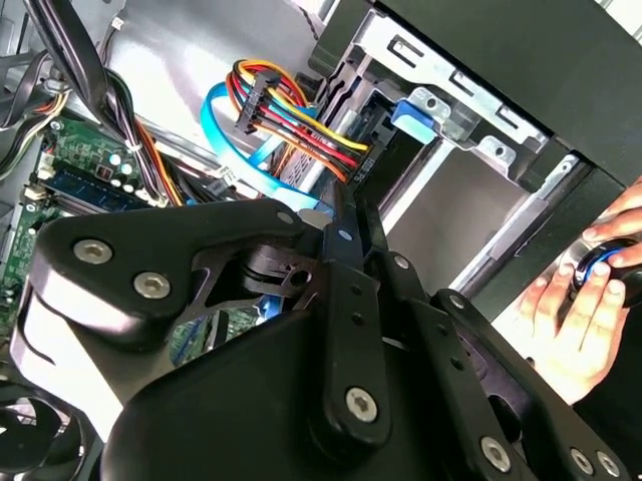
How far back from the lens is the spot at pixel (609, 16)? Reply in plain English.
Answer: The spot at pixel (609, 16) has a depth from the camera of 122 mm.
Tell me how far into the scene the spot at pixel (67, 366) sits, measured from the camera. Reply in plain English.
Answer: Judging by eye, the spot at pixel (67, 366) is 69 mm from the camera.
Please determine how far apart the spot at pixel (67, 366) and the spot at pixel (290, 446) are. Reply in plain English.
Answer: The spot at pixel (67, 366) and the spot at pixel (290, 446) sit about 42 mm from each other.
